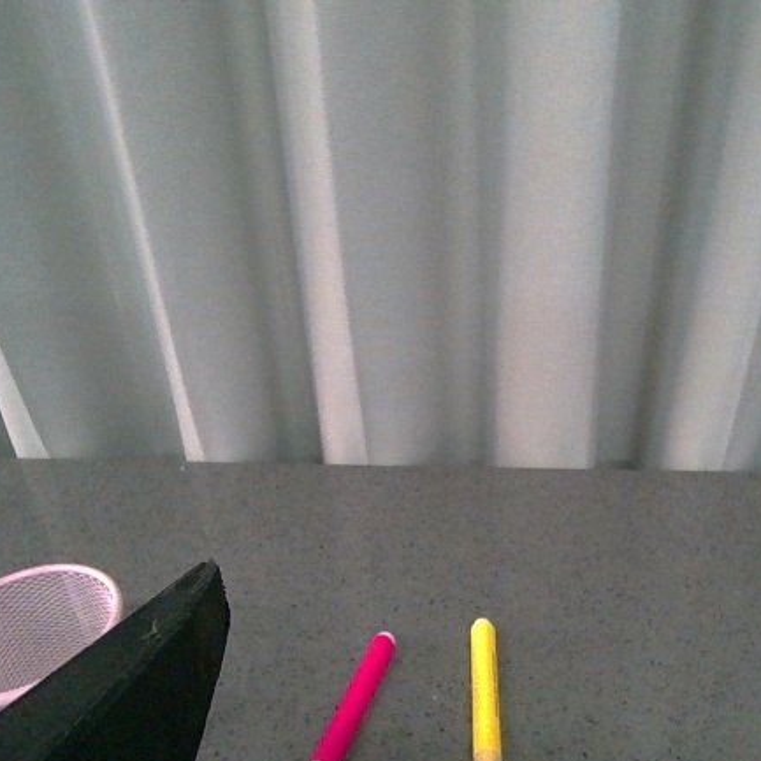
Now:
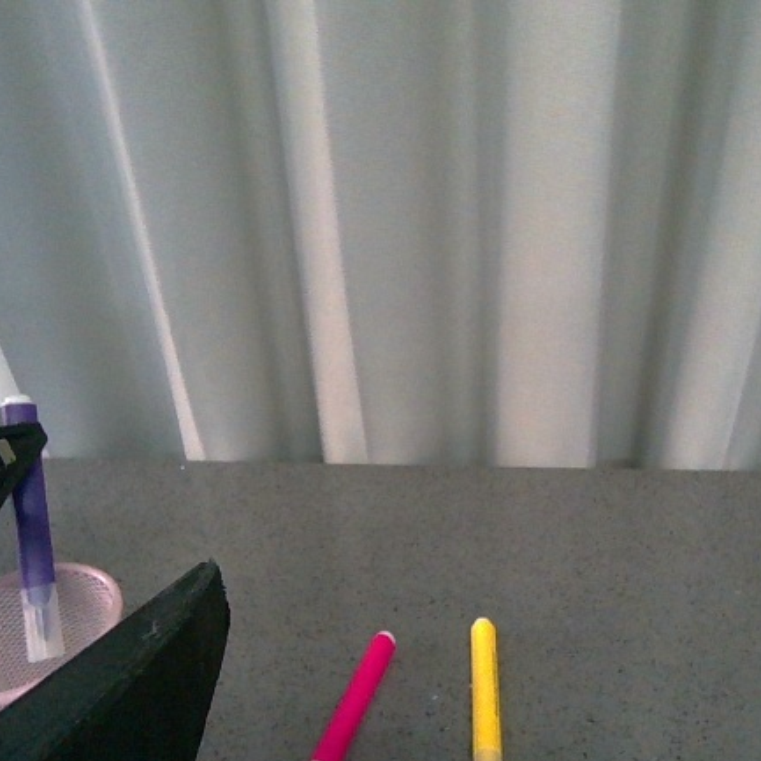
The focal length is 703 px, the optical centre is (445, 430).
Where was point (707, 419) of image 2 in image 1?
[706, 419]
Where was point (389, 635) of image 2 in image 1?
[389, 635]
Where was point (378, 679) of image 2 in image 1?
[378, 679]
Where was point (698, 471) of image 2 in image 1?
[697, 472]
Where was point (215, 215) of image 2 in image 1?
[215, 216]
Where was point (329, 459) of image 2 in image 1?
[329, 460]
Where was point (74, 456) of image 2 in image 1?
[74, 457]
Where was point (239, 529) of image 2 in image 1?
[239, 530]
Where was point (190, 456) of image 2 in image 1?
[190, 457]
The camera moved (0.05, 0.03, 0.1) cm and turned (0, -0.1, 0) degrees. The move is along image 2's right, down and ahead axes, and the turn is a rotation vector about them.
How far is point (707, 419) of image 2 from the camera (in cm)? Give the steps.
Same point in image 1: (706, 419)
Lens distortion: small
Corrected for the turn = (706, 419) rotated by (0, 0.1, 0) degrees = (707, 419)
Shift in x = 707 − 707 = 0 px, too small to triangulate
Depth by eye ≈ 61.2 cm
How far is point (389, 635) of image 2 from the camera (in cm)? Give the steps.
Same point in image 1: (389, 635)
Lens distortion: small
Corrected for the turn = (389, 635) rotated by (0, 0.1, 0) degrees = (390, 635)
Shift in x = 390 − 389 = 1 px, too small to triangulate
Depth by eye ≈ 44.9 cm
